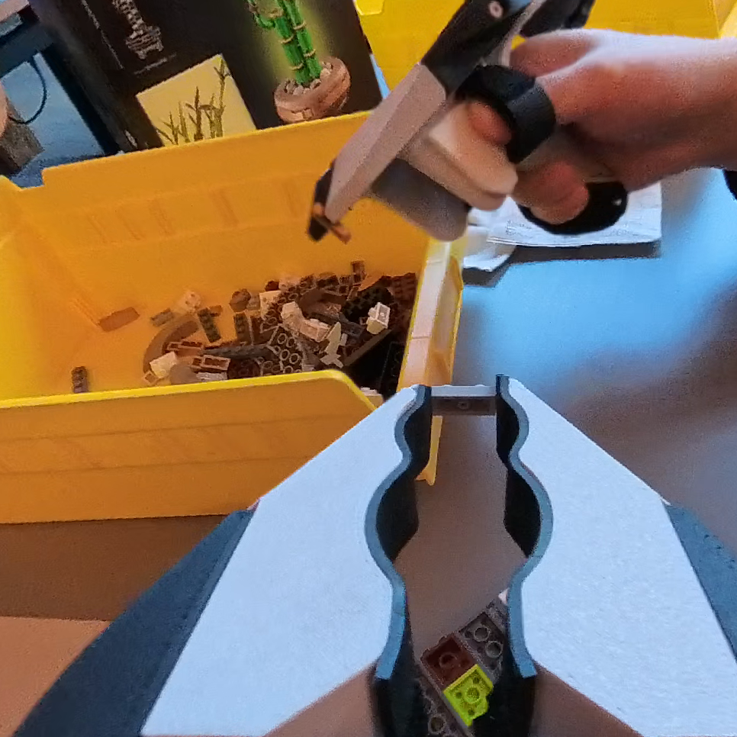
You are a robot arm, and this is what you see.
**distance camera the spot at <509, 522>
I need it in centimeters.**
I'd say 10.6 cm.

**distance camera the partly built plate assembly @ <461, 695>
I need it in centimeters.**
I'd say 20.8 cm.

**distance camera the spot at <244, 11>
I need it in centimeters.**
I'd say 46.1 cm.

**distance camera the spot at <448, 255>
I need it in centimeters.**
I'd say 34.2 cm.

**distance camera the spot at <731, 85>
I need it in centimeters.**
I'd say 28.3 cm.

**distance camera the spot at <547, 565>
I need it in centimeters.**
I'd say 7.9 cm.

